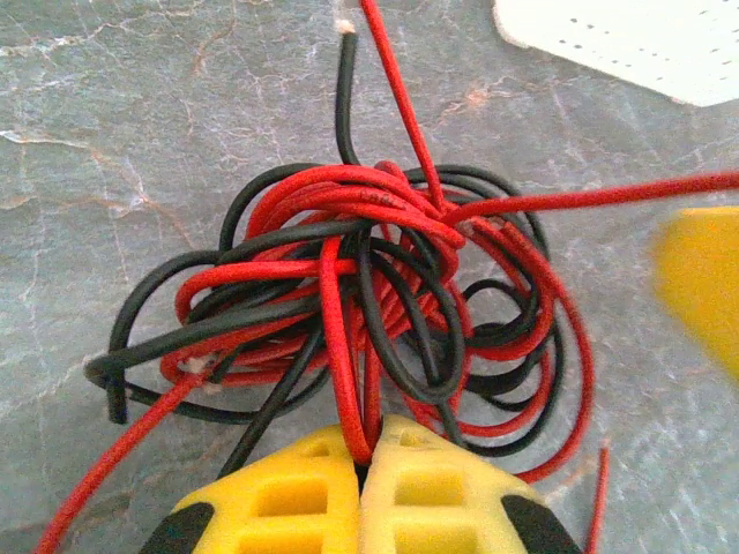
The Euclidean distance from the surface at (249,517) to the surface at (121,477) measures 2.8 in.
The camera's distance to the surface at (433,255) comes out to 4.1 in.
Comparing the surface at (121,477) and the surface at (249,517), the smaller distance from the camera belongs to the surface at (249,517).
The camera is separated from the surface at (583,278) by 8.4 in.
The depth of the surface at (39,503) is 4.1 in.
In this image, the depth of the surface at (606,462) is roughly 7.4 in.
The range from the camera to the surface at (547,82) is 9.6 in.
